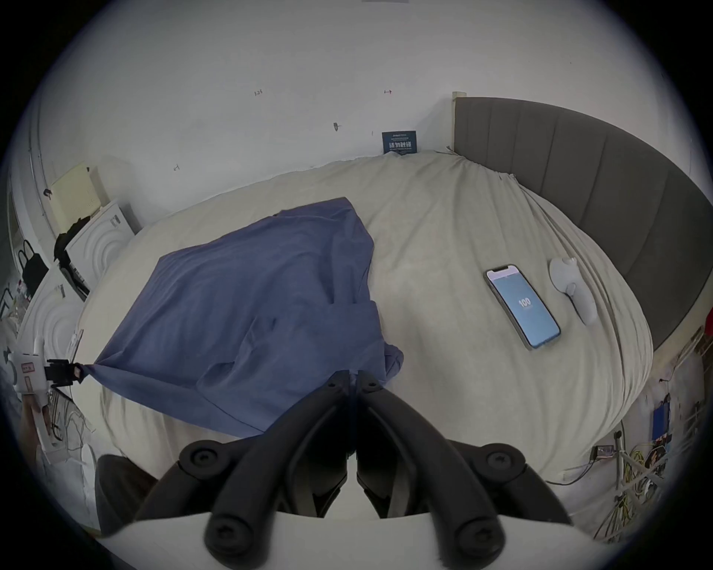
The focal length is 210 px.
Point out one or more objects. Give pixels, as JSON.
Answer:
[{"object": "white controller", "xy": [572, 293]}]

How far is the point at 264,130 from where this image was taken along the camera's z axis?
798 mm

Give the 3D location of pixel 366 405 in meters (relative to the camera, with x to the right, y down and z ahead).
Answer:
(0.004, 0.049, 0.077)

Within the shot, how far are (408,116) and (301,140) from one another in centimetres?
54.3

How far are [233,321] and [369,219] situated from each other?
32.6 centimetres

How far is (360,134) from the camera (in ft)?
2.848

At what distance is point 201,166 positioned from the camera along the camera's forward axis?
2.798 feet

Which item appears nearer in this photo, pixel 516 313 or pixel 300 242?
pixel 516 313

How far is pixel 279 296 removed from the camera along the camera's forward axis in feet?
0.959

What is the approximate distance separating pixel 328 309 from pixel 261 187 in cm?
74.9

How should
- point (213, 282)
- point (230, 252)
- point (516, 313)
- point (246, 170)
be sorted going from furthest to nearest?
point (246, 170)
point (230, 252)
point (213, 282)
point (516, 313)

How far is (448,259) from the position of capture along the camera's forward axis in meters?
0.323

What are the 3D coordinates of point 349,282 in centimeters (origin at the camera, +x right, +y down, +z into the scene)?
(-1.0, -0.5, 30.1)

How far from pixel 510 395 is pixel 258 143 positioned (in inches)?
49.88

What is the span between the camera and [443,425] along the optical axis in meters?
0.171

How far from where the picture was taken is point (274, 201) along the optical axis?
1.961 ft

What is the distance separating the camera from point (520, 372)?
187 mm

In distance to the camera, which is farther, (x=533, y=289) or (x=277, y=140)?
(x=277, y=140)
